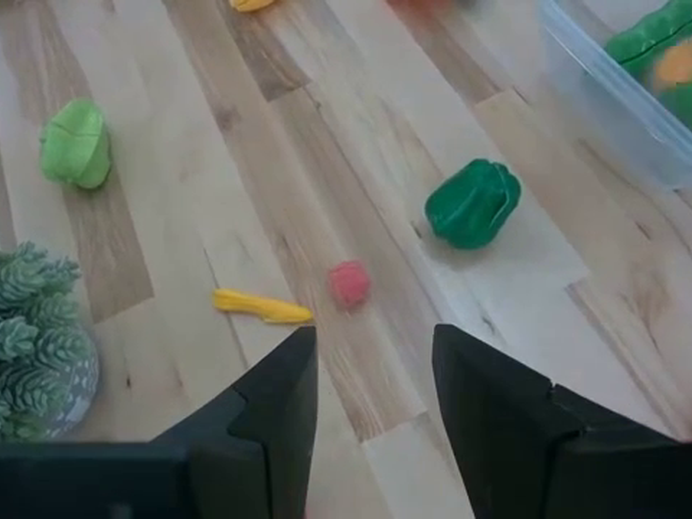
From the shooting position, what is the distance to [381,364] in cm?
28.9

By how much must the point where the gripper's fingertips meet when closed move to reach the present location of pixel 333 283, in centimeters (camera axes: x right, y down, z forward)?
(-1.5, -0.4, 18.9)

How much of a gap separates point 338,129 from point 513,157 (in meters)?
0.130

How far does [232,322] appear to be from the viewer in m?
0.308

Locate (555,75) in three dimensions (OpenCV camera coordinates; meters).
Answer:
(0.158, -0.138, 0.356)

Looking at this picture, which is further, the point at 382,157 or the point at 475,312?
the point at 382,157

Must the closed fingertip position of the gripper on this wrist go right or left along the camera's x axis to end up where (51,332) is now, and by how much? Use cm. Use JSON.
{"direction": "left", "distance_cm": 15.0}

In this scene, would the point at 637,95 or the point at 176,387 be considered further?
the point at 176,387

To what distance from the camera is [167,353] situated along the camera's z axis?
1.000 feet

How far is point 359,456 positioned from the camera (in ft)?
0.886

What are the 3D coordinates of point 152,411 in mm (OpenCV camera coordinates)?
(-123, 96, 291)

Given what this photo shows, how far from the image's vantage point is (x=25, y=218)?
358 mm

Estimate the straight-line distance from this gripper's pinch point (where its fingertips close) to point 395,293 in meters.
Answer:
0.197

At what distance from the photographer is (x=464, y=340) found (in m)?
0.096

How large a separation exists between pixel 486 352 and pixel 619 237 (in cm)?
26.2

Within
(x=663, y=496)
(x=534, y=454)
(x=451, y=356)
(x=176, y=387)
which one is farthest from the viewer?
(x=176, y=387)

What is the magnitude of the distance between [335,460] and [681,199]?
0.905 feet

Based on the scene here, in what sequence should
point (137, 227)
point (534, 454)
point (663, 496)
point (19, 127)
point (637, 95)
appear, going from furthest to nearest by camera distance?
point (19, 127) → point (137, 227) → point (637, 95) → point (534, 454) → point (663, 496)

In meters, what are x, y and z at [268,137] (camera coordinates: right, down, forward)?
(-0.060, -0.094, 0.363)

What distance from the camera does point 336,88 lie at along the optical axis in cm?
37.4

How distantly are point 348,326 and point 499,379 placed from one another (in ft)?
0.740

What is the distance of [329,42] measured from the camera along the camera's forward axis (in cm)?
39.4

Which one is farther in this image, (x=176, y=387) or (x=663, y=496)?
(x=176, y=387)

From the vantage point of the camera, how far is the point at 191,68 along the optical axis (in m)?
0.400

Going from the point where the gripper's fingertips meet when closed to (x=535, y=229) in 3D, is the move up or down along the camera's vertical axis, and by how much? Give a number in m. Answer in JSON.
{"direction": "up", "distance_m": 0.039}

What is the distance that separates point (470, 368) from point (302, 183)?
27.7cm

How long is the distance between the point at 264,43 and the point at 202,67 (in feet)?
0.186
